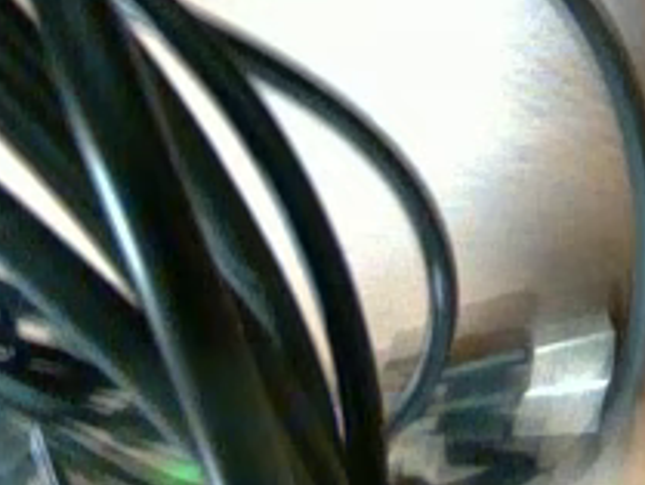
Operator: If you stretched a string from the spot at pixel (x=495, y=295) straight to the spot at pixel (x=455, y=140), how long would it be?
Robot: I get 0.03 m.
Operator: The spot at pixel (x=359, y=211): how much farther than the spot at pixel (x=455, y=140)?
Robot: The spot at pixel (x=359, y=211) is farther by 0.03 m.
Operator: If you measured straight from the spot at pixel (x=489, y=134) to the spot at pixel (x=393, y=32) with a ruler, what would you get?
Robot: Approximately 0.02 m.
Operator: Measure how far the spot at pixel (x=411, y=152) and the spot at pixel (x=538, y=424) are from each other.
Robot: Approximately 0.05 m.
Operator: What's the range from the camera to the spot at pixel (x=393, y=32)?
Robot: 0.15 m from the camera.
